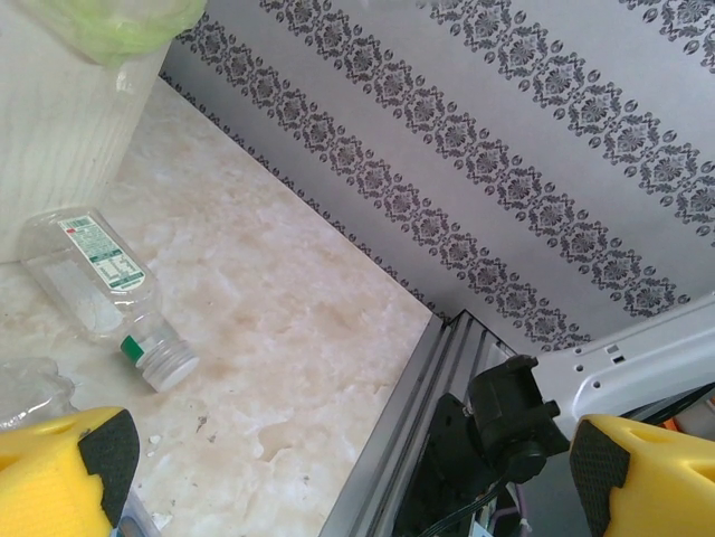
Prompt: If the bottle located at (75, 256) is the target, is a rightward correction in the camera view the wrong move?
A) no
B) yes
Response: B

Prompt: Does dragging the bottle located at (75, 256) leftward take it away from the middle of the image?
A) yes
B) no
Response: A

